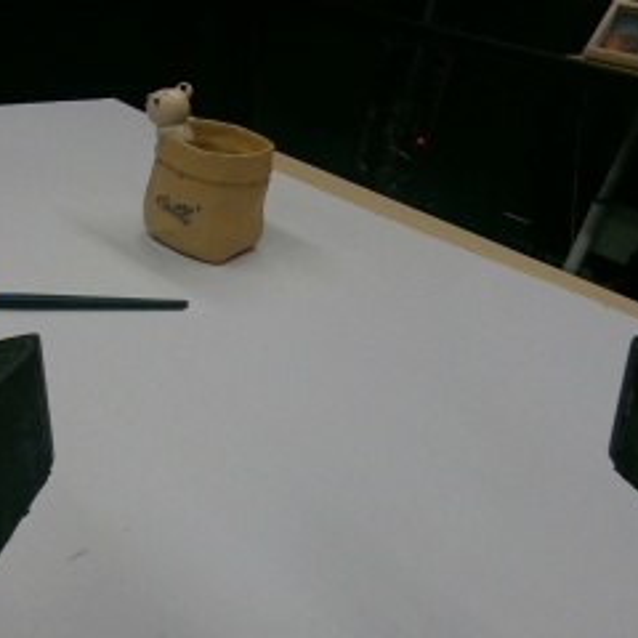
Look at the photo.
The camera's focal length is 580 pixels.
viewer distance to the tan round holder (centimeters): 36
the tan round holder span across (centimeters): 8
